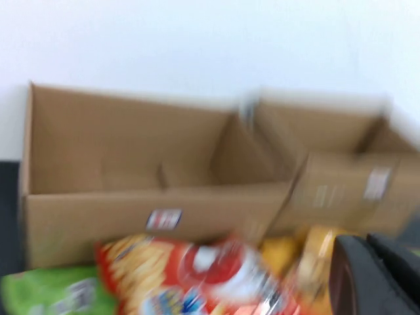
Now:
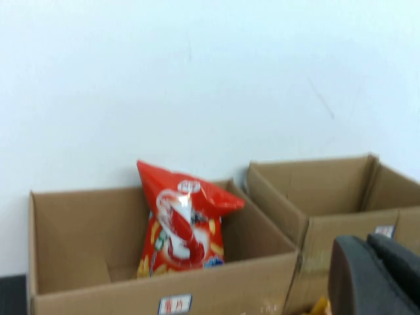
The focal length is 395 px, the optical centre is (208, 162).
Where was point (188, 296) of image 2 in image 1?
[179, 210]
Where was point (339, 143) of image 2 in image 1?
[356, 76]
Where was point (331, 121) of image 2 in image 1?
[354, 52]
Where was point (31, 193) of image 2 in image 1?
[32, 84]
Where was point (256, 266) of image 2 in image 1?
[249, 193]
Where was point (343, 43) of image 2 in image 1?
out of view
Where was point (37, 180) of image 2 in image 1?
[38, 72]
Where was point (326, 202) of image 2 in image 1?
[329, 135]
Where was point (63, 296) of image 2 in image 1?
[58, 198]
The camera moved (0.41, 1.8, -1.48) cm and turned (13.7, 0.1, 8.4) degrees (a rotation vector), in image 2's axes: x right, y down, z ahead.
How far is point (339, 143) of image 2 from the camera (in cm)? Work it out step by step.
Match in image 1: (356, 76)
Lens distortion: small
Without the rotation = (356, 76) rotated by (-13.7, -0.1, -8.4) degrees = (344, 152)
Parallax in y = 152 − 143 = 9 px, too small to triangulate
Depth by eye ≈ 75.7 cm
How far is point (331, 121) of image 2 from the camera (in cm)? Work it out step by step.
Match in image 1: (354, 52)
Lens distortion: small
Without the rotation = (354, 52) rotated by (-13.7, -0.1, -8.4) degrees = (337, 130)
Parallax in y = 130 − 121 = 9 px, too small to triangulate
Depth by eye ≈ 72.7 cm
